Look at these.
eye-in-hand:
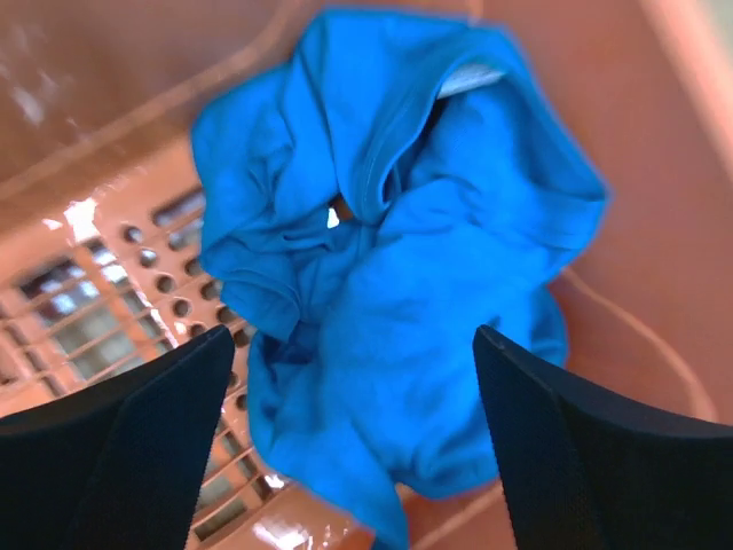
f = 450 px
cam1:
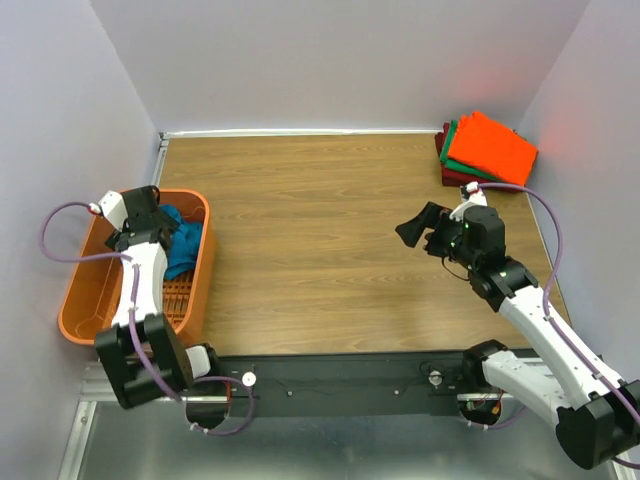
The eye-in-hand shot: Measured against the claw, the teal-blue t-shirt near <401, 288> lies right.
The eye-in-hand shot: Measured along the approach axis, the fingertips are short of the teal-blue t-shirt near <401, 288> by 3.4 centimetres.
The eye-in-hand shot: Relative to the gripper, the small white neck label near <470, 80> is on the right.
